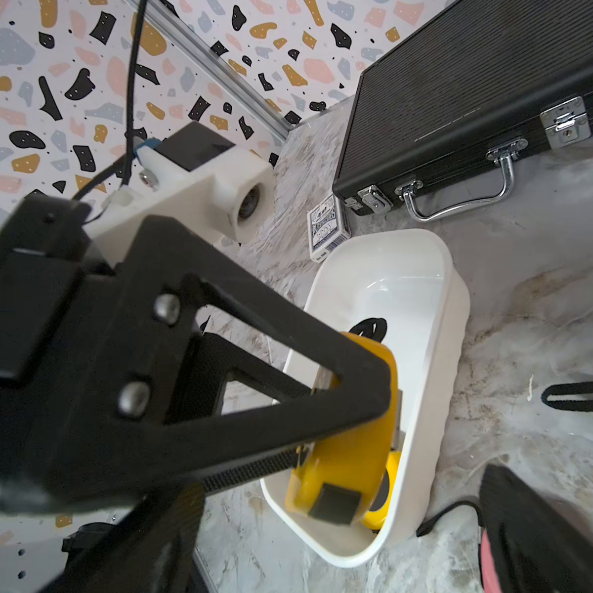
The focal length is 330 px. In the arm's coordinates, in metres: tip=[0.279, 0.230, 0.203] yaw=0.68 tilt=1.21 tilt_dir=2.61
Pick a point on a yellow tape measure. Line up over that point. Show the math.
Yellow tape measure: at (350, 451)
Going straight down, the gripper lands at: (344, 484)
Gap right in the image ≈ 0.004 m
Gap up in the image ≈ 0.007 m
Image right, in the arm's axes = (cos(yaw), sin(yaw)) = (cos(0.68), sin(0.68)) = (0.778, 0.629)
Image up, in the arm's axes = (-sin(yaw), cos(yaw)) = (-0.629, 0.778)
Move = gap right · image right + gap up · image up = 0.004 · (0.778, 0.629) + 0.007 · (-0.629, 0.778) = (-0.001, 0.008) m
New position = tip + move = (0.279, 0.230) + (-0.001, 0.008) = (0.278, 0.238) m
Distance to move = √((-0.001)² + 0.008²) = 0.008 m
Lined up to begin with (within 0.02 m)? 0.008 < 0.02, so yes
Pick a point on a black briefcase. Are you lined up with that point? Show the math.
Black briefcase: at (491, 97)
Going straight down, the gripper lands at: (344, 484)
Gap right in the image ≈ 0.066 m
Gap up in the image ≈ 0.280 m
Image right, in the arm's axes = (cos(yaw), sin(yaw)) = (cos(0.68), sin(0.68)) = (0.778, 0.629)
Image up, in the arm's axes = (-sin(yaw), cos(yaw)) = (-0.629, 0.778)
Move = gap right · image right + gap up · image up = 0.066 · (0.778, 0.629) + 0.280 · (-0.629, 0.778) = (-0.125, 0.259) m
New position = tip + move = (0.279, 0.230) + (-0.125, 0.259) = (0.154, 0.489) m
Distance to move = √((-0.125)² + 0.259²) = 0.288 m
Lined up (within 0.02 m)? 0.288 ≥ 0.02, so no
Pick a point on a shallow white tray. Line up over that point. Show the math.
Shallow white tray: at (393, 288)
Going straight down, the gripper lands at: (344, 484)
Gap right in the image ≈ -0.090 m, after correcting for the viewing angle (in raw pixels, the point is right of the landing spot)
Gap up in the image ≈ 0.203 m
Image right, in the arm's axes = (cos(yaw), sin(yaw)) = (cos(0.68), sin(0.68)) = (0.778, 0.629)
Image up, in the arm's axes = (-sin(yaw), cos(yaw)) = (-0.629, 0.778)
Move = gap right · image right + gap up · image up = -0.090 · (0.778, 0.629) + 0.203 · (-0.629, 0.778) = (-0.198, 0.101) m
New position = tip + move = (0.279, 0.230) + (-0.198, 0.101) = (0.081, 0.331) m
Distance to move = √((-0.198)² + 0.101²) = 0.222 m
Lined up to begin with (within 0.02 m)? 0.222 ≥ 0.02, so no
